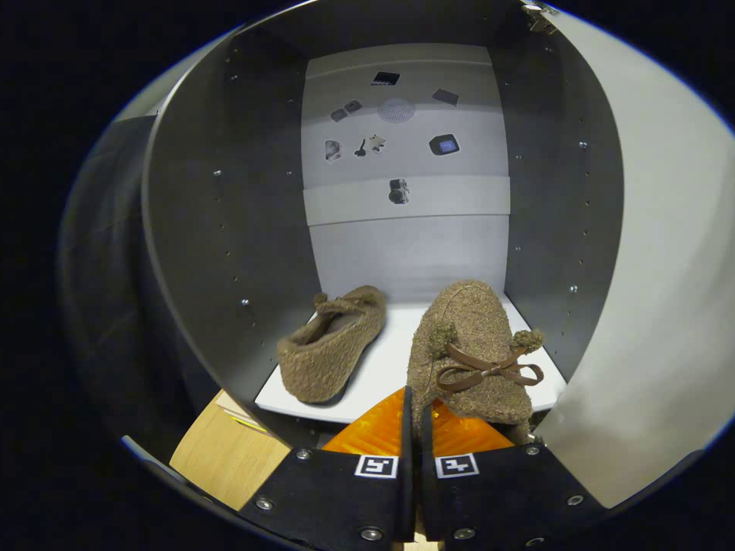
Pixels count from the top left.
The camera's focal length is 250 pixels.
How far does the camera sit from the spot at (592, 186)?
The spot at (592, 186) sits about 13.5cm away.

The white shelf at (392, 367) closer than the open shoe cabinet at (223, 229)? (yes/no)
no

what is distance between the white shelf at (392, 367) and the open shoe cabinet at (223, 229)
26.4cm

